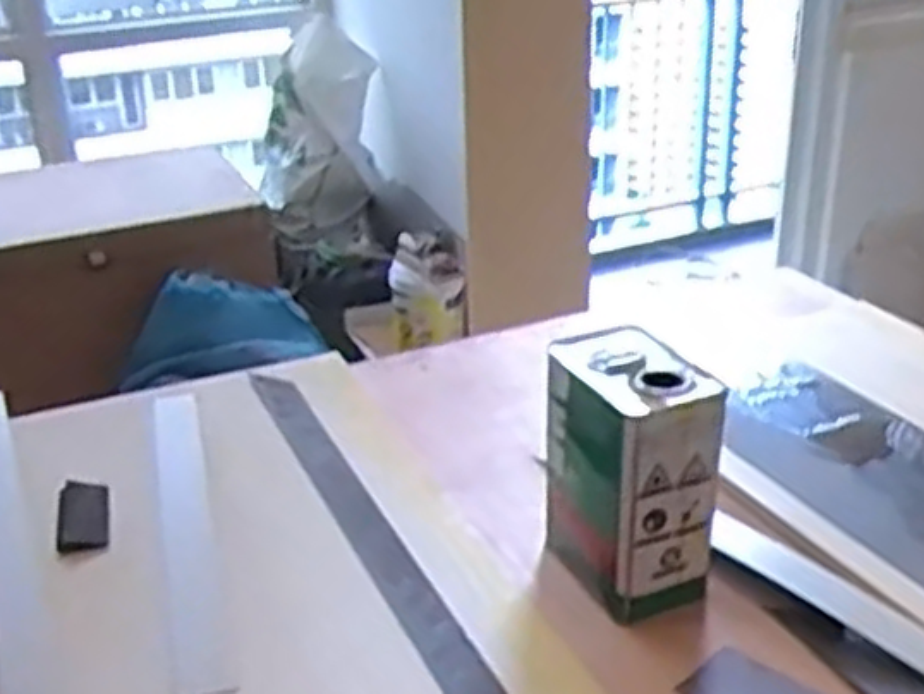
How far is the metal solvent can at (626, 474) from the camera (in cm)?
107.7
